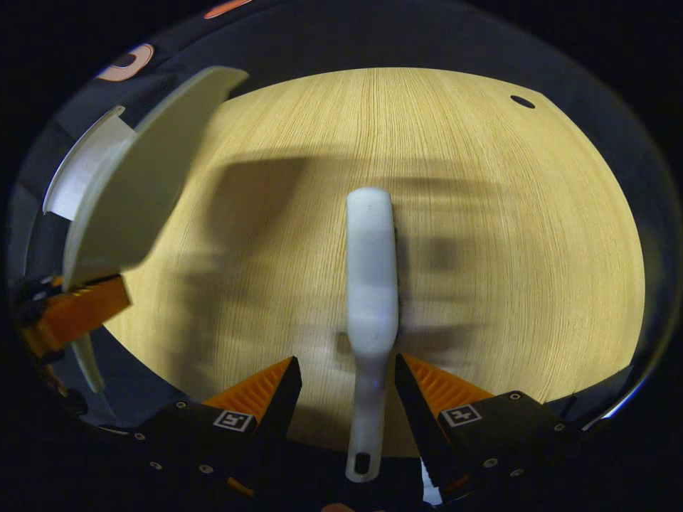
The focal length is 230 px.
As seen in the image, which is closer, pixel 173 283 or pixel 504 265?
pixel 504 265

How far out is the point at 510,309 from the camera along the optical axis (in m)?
0.144

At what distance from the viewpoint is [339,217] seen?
20.8 centimetres

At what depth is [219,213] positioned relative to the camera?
24.9 cm

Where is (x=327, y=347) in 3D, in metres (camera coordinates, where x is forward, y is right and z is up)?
(0.169, -0.011, -0.083)

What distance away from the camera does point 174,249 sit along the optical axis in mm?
251

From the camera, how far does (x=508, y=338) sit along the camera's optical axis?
0.447 ft

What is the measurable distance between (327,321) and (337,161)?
0.190 metres

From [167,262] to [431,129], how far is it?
0.400m

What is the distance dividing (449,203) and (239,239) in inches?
8.46

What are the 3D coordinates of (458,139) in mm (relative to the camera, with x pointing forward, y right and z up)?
(214, 140, 159)

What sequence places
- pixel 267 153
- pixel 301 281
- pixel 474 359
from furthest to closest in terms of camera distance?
pixel 267 153 > pixel 301 281 > pixel 474 359

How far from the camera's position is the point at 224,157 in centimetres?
29.9

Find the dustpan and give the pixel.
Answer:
(117,192)

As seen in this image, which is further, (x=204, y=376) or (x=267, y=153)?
(x=267, y=153)

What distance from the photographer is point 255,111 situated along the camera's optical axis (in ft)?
1.146

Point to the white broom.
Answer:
(372, 284)

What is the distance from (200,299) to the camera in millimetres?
213

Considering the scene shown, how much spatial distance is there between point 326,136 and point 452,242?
0.212 metres
